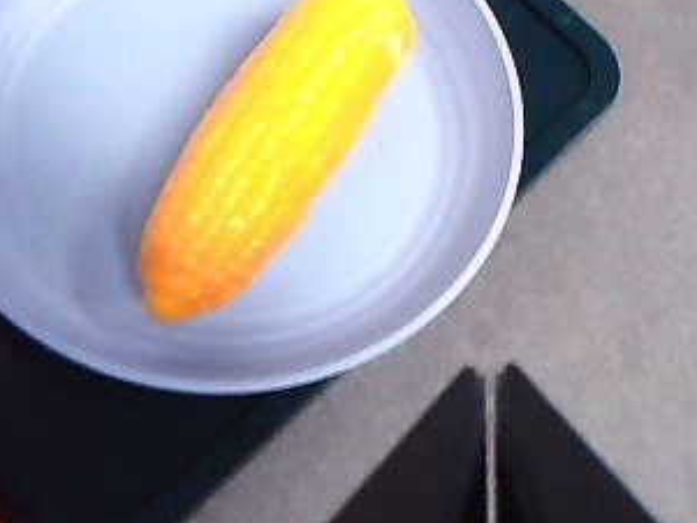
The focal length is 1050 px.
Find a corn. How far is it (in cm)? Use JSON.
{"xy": [276, 137], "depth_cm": 34.2}
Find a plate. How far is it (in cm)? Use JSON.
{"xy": [38, 49], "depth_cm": 37.0}
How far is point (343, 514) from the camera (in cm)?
8.8
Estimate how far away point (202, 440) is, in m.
0.334
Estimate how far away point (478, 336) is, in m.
0.377
